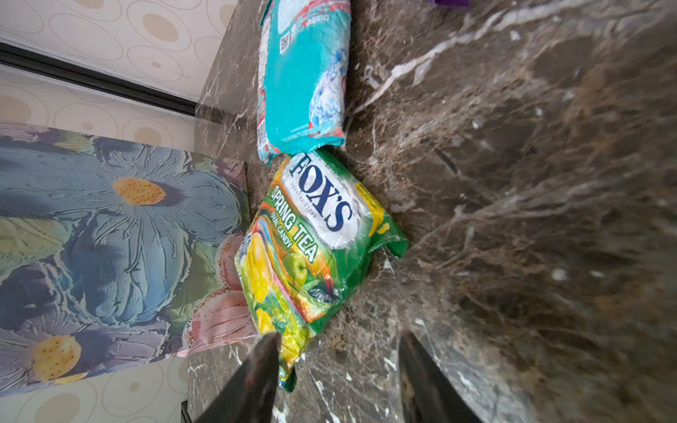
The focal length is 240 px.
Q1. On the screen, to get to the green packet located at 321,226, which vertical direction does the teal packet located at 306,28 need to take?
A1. down

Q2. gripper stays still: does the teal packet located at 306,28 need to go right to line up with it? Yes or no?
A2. yes

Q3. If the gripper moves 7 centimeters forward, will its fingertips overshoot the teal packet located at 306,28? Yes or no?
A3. no

